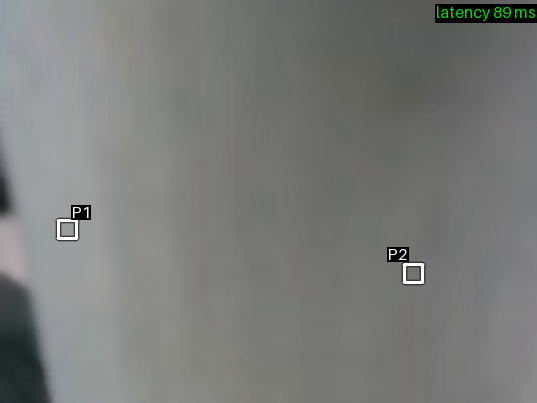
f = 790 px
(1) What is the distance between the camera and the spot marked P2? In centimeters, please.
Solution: Its depth is about 5 cm.
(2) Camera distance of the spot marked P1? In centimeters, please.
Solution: The camera is 5 cm from the spot marked P1.
